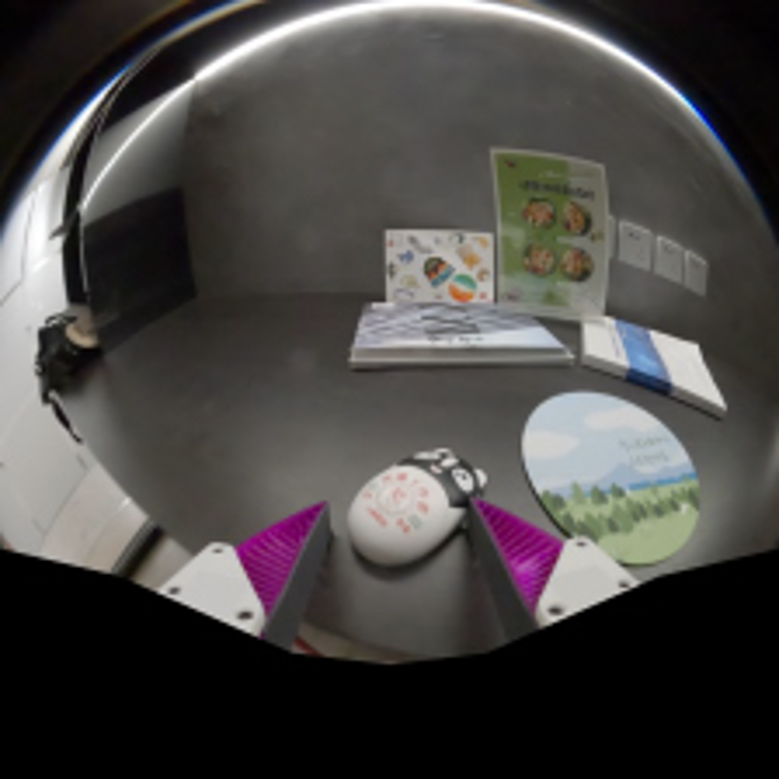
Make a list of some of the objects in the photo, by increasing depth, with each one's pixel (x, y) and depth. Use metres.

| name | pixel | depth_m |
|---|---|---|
| white computer mouse | [419, 502] | 0.158 |
| green food picture card | [551, 210] | 0.395 |
| white book | [387, 335] | 0.427 |

